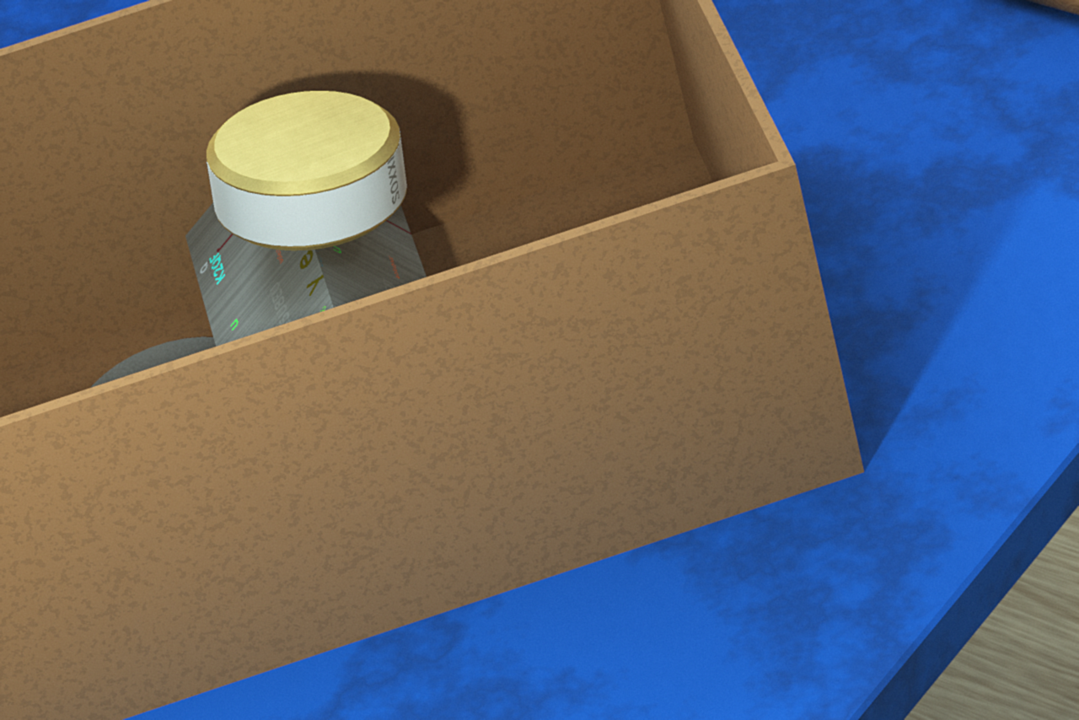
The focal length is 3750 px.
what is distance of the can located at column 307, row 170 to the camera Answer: ~1.61 m
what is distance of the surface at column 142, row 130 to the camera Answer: ~1.72 m
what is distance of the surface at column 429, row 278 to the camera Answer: ~1.49 m
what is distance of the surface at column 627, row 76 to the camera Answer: ~1.76 m
